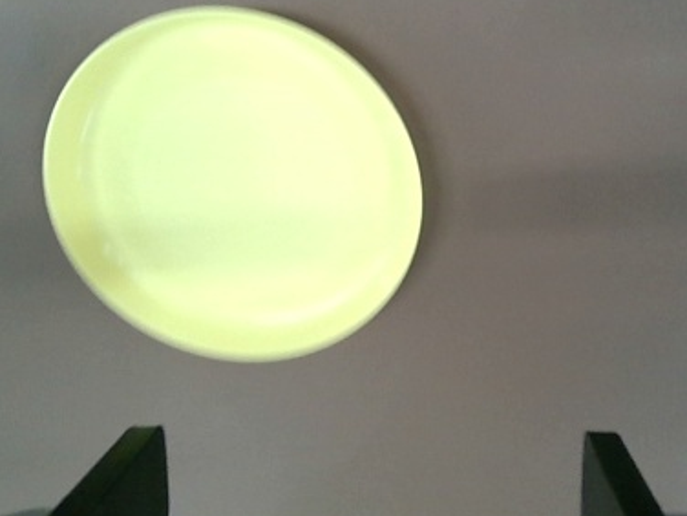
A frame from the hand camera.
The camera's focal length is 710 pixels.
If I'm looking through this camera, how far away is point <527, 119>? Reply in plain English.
The distance from the camera to point <527, 119> is 34 centimeters.
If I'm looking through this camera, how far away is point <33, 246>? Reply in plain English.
The distance from the camera to point <33, 246> is 40 centimeters.
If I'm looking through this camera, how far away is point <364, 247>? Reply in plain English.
The distance from the camera to point <364, 247> is 37 centimeters.
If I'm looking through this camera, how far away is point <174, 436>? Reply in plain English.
The distance from the camera to point <174, 436> is 45 centimeters.
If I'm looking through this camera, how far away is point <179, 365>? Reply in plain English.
The distance from the camera to point <179, 365> is 43 centimeters.
